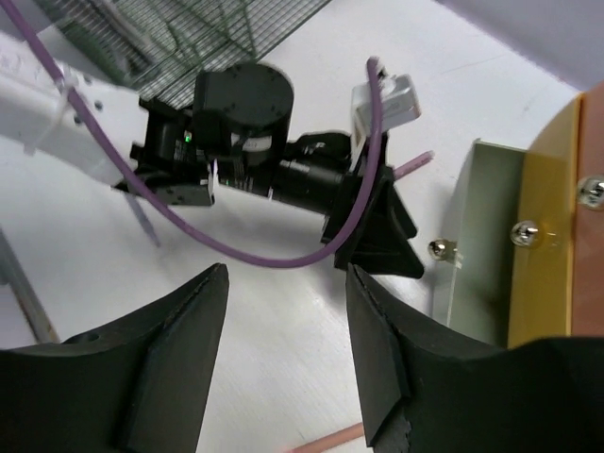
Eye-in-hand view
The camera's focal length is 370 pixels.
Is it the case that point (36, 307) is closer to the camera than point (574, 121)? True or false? false
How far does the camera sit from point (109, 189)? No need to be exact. Roughly 0.50 m from the viewpoint.
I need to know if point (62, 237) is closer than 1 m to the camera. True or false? true
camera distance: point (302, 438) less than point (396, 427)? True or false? false
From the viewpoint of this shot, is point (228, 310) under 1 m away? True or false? true
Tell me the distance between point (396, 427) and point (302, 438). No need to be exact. approx 0.34 m
